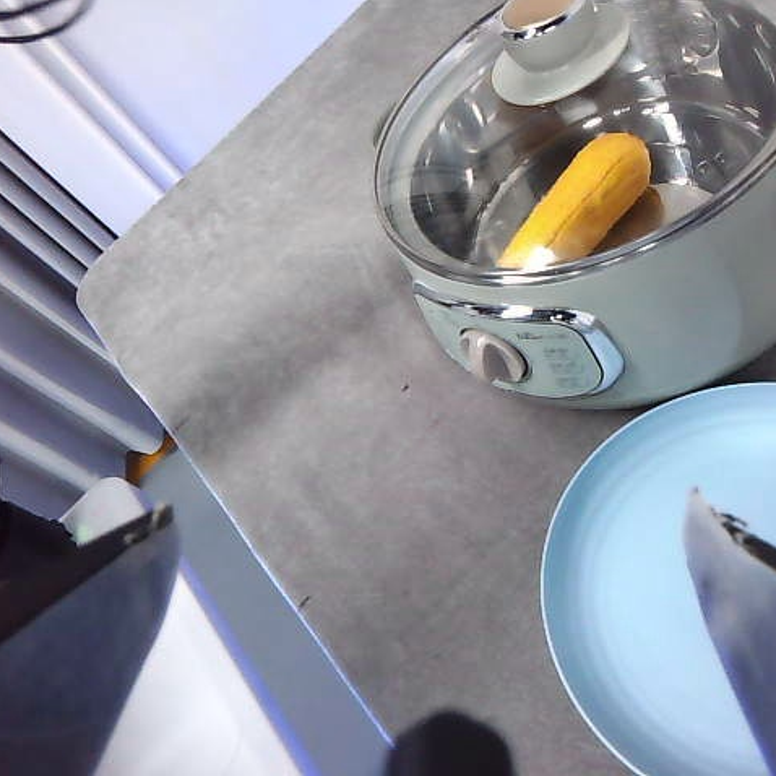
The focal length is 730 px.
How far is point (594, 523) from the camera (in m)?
0.392
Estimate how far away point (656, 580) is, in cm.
36.7
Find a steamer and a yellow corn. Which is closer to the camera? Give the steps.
Steamer: at (669, 322), depth ≈ 34.8 cm
Yellow corn: at (580, 202), depth ≈ 42.1 cm
Comparison: 34.8 < 42.1
Closer to the camera: steamer
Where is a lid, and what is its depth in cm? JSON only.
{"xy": [718, 77], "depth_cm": 43.5}
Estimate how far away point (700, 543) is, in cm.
12.8
